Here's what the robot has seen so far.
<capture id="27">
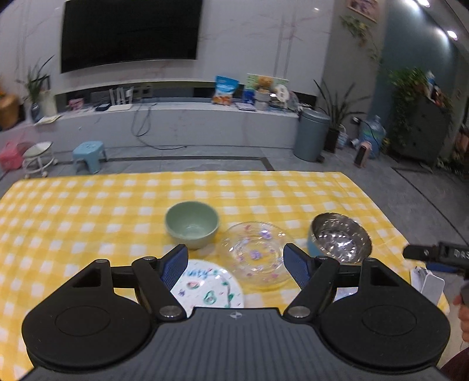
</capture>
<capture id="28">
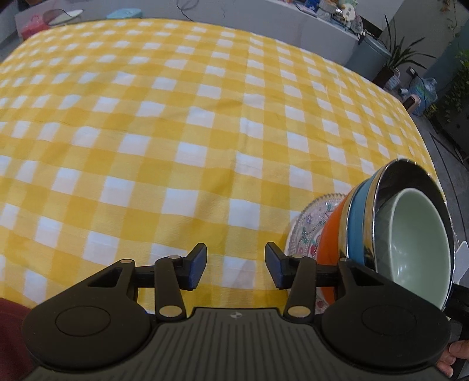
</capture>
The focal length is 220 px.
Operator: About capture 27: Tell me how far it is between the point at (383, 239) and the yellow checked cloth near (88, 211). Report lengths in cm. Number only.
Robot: 70.7
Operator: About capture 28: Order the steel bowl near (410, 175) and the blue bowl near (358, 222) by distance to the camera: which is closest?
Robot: blue bowl
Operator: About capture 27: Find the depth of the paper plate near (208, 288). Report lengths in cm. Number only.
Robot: 31.1
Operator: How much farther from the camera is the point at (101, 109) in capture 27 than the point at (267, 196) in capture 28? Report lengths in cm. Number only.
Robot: 119.6
